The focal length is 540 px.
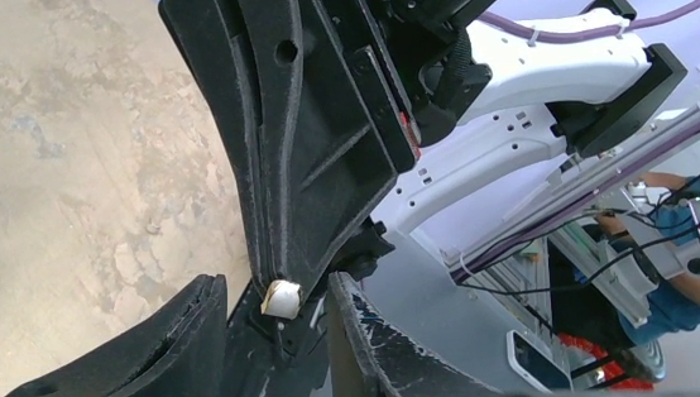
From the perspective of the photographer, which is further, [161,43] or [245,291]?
[161,43]

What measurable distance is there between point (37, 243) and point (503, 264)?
83.6 centimetres

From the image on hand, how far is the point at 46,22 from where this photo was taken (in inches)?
23.81

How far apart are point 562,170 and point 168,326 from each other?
811mm

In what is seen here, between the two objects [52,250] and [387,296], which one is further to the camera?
[387,296]

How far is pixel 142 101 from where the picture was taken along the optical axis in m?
0.644

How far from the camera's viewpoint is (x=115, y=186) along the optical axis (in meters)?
0.546

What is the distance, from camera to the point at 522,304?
103.0cm

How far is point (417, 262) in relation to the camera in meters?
0.862

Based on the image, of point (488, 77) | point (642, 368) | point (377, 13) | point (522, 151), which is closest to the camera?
point (377, 13)

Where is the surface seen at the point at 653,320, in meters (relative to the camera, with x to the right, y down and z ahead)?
(0.793, 0.320, 1.492)

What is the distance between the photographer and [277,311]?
0.147m

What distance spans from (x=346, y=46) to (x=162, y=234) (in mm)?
406

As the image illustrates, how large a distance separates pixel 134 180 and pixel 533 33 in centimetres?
41.4

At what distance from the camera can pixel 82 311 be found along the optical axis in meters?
0.448

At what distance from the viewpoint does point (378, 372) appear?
0.080m

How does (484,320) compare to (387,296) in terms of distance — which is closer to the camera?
(387,296)

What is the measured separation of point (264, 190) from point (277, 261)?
0.024 metres

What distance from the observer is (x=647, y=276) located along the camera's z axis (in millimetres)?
1397

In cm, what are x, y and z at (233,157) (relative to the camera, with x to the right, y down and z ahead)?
(-3.8, -1.3, 17.4)

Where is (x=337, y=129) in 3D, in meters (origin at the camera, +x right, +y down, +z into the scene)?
(-0.005, -0.026, 0.202)

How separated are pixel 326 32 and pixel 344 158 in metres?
0.046

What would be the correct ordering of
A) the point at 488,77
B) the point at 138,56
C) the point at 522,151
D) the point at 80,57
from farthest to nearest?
1. the point at 138,56
2. the point at 80,57
3. the point at 522,151
4. the point at 488,77
